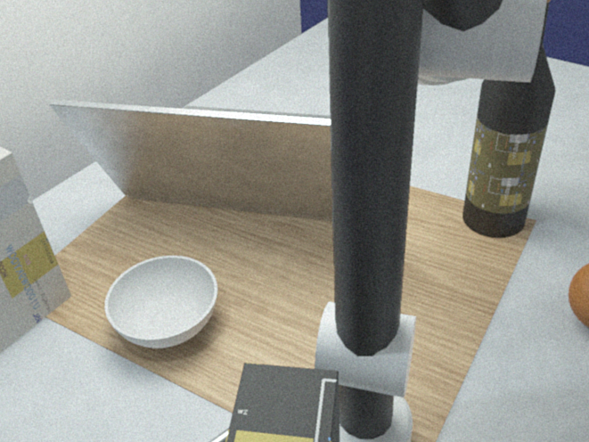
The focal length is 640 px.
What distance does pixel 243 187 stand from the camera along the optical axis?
2.632 ft

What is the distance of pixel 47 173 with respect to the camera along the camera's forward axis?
42.06 inches

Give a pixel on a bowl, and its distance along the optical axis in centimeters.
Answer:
[162,301], 74.3 centimeters

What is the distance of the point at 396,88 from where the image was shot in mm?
346

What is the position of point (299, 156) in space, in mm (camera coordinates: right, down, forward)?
(6, -71, 703)

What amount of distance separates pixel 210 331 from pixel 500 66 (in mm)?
451

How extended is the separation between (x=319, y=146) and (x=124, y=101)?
59.0 centimetres

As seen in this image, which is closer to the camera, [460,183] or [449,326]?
[449,326]

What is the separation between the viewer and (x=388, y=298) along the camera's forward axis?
452 millimetres

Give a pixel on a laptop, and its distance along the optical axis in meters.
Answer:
(210, 155), 0.741 meters

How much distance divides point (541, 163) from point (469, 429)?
17.65 inches

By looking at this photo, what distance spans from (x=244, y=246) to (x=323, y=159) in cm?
17.8

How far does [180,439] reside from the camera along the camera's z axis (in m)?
0.614

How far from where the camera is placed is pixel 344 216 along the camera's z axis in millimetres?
409

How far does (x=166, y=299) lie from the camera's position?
0.745 m

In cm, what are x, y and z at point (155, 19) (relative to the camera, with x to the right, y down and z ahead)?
(-24.8, -36.0, 113.0)

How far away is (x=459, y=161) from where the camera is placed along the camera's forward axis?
92.7cm
